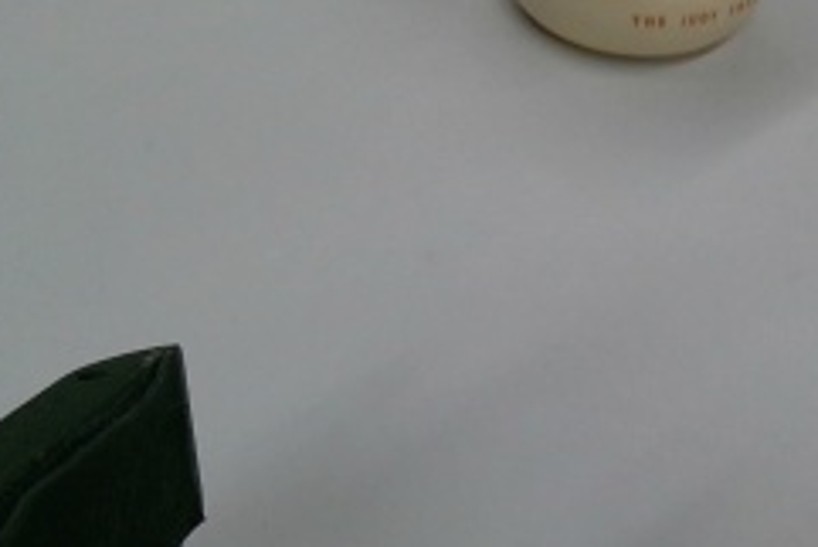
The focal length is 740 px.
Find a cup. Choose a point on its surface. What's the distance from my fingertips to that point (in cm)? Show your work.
Where the fingertips would meet: at (571, 383), depth ≈ 11.2 cm
Cup: at (639, 5), depth ≈ 25.2 cm
Forward = object depth - fingertip depth = 25.2 - 11.2 = 14.0 cm
Right of the fingertips ≈ 3.6 cm
Down from the fingertips ≈ -12.7 cm
Straight-line distance = sqrt(forward^2 + right^2 + down^2) = sqrt(14.0^2 + 3.6^2 + (-12.7)^2) = 19.2 cm
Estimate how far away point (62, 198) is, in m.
0.226
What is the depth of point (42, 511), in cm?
6.4
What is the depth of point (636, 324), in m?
0.209
